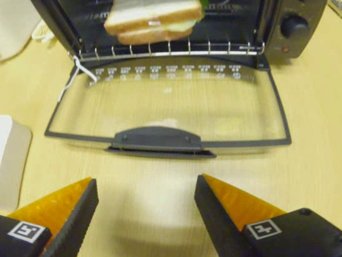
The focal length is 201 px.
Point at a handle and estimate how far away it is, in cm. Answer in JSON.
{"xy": [158, 140], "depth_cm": 18.2}
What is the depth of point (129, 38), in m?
0.221
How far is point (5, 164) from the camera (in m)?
0.194
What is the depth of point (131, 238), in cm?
16.0
